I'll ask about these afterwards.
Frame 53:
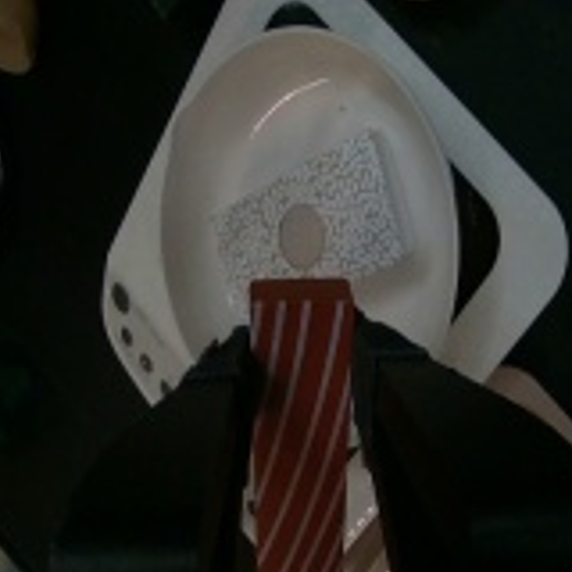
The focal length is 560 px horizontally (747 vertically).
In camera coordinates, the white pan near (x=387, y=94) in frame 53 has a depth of 191 mm.
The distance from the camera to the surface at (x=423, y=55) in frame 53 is 230 mm.
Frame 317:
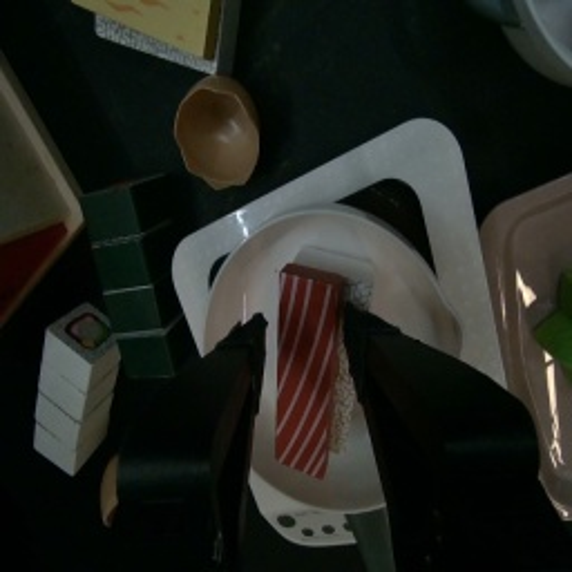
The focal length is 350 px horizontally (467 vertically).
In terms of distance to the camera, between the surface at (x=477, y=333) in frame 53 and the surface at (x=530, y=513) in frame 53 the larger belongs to the surface at (x=477, y=333) in frame 53.
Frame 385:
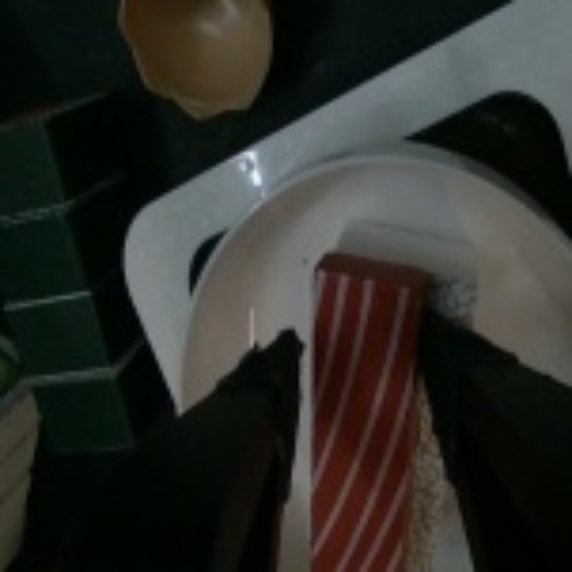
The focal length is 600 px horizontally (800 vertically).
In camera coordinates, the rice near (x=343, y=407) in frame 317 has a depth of 162 mm.
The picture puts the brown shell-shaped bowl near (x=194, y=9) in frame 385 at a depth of 180 mm.
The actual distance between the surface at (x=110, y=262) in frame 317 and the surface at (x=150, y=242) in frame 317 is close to 25 mm.
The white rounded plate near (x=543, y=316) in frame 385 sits 142 mm from the camera.
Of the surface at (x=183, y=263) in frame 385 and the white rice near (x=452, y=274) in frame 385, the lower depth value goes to the white rice near (x=452, y=274) in frame 385.
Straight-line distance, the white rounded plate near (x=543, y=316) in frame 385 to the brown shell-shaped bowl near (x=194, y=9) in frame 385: 119 mm.
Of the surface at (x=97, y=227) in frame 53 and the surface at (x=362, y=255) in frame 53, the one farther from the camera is the surface at (x=97, y=227) in frame 53.
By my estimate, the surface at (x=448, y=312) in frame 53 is 185 mm from the camera.
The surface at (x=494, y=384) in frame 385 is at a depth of 103 mm.
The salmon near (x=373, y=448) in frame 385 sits 141 mm from the camera.
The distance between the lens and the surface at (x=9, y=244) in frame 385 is 196 mm.
